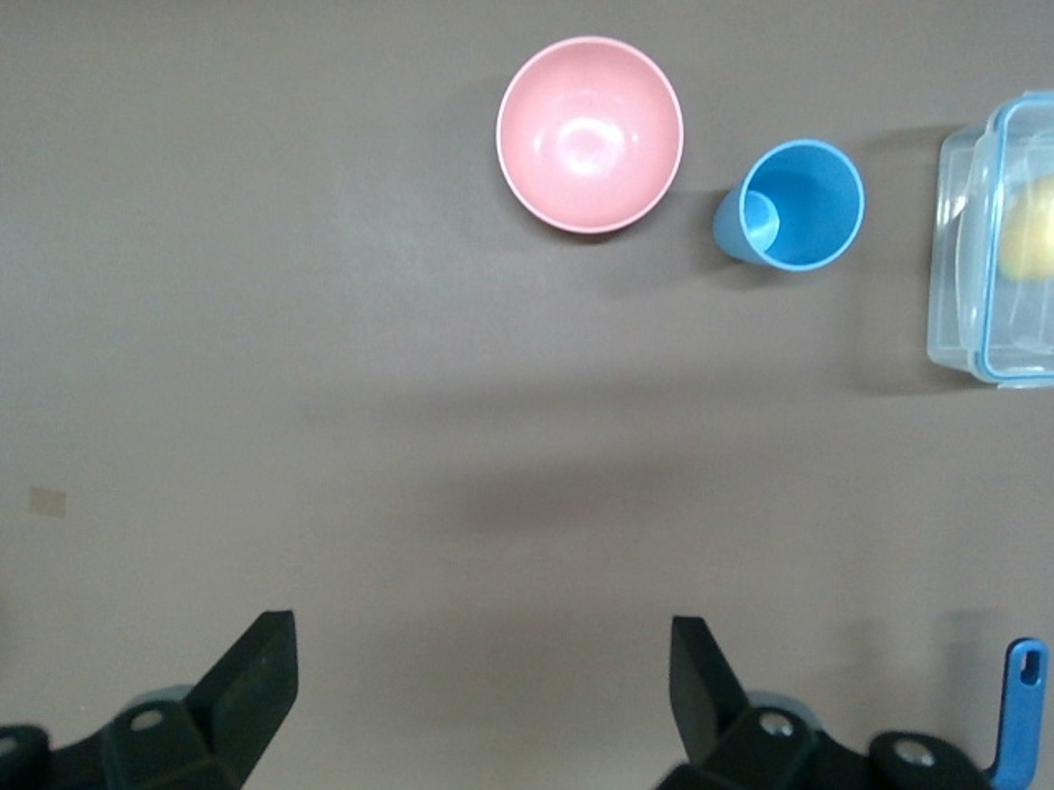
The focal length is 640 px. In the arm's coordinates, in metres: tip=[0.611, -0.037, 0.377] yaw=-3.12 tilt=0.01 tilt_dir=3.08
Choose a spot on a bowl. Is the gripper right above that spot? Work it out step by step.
Bowl: pixel (590, 124)
Going straight down, the gripper lands at: (509, 416)
Error right in the image ~ 0.066 m
Error up in the image ~ 0.231 m
Image right, in the arm's axes = (cos(yaw), sin(yaw)) = (cos(-3.12), sin(-3.12)) = (-1.000, -0.022)
Image up, in the arm's axes = (-sin(yaw), cos(yaw)) = (0.022, -1.000)
Move = error right * image right + error up * image up = 0.066 * (-1.000, -0.022) + 0.231 * (0.022, -1.000) = (-0.061, -0.232) m
Goal = tip + move = (0.611, -0.037) + (-0.061, -0.232) = (0.550, -0.269) m
Distance to move = sqrt((-0.061)**2 + (-0.232)**2) = 0.240 m
Lined up (within 0.02 m)? 0.240 >= 0.02, so no
